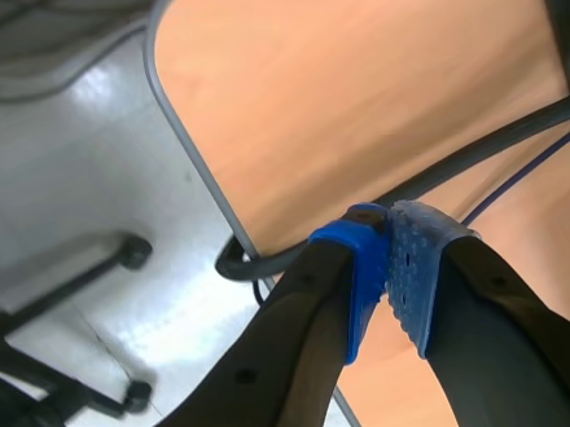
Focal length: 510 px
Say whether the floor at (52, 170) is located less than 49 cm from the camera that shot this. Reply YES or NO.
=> NO
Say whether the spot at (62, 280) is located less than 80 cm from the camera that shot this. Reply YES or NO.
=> NO
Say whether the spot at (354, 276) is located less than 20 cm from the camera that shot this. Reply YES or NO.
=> YES
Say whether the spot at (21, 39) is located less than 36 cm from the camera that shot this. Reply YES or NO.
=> NO
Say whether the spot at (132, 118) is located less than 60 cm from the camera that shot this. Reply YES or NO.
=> NO
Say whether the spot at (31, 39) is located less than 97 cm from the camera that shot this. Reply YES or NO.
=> YES
